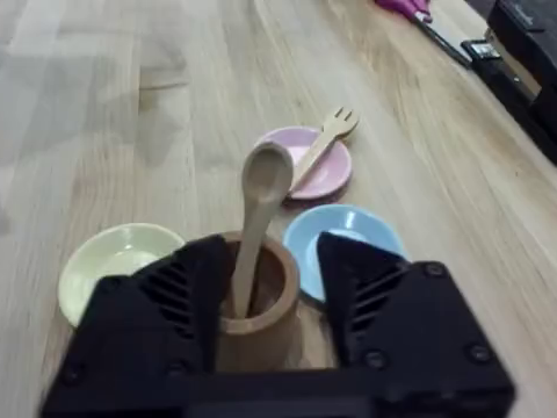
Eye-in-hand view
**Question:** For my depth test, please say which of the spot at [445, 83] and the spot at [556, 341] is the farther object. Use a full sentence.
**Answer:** Between the spot at [445, 83] and the spot at [556, 341], the object deeper in the scene is the spot at [445, 83].

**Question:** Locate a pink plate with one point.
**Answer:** [320, 174]

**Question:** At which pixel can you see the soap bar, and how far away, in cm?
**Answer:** I can't see the soap bar here.

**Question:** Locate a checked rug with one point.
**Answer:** I don't see a checked rug.

